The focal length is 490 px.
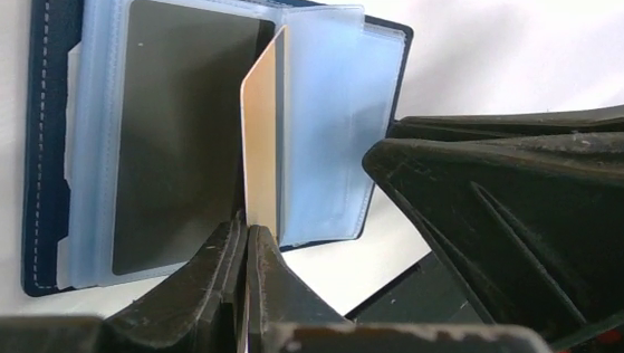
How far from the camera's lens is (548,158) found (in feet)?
0.47

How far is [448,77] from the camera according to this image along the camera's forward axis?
0.26 m

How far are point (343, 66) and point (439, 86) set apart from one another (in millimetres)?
82

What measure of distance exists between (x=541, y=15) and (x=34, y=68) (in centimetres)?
29.3

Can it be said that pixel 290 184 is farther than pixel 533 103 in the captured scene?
No

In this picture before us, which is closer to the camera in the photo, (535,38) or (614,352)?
(614,352)

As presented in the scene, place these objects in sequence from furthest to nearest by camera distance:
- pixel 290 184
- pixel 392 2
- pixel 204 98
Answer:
pixel 392 2
pixel 290 184
pixel 204 98

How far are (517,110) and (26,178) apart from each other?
11.61 inches

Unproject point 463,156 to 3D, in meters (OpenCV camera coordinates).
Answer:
(0.046, -0.006, 0.152)

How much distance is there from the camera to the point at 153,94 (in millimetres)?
145

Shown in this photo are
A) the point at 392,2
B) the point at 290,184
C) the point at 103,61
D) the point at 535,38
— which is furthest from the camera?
the point at 535,38

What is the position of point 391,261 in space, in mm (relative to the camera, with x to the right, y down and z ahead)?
(45, 49, 285)

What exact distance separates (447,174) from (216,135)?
0.08 m

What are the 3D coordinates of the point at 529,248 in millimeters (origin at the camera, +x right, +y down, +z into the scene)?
(64, 21, 150)

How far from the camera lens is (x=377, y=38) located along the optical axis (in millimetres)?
208

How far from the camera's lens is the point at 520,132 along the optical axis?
0.555ft

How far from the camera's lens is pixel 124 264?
0.16 m

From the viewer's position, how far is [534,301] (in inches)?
6.11

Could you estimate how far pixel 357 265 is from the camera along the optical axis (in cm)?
26.3

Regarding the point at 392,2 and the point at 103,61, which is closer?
the point at 103,61

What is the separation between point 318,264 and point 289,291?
0.495 feet

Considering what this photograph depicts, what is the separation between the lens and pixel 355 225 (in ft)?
0.77
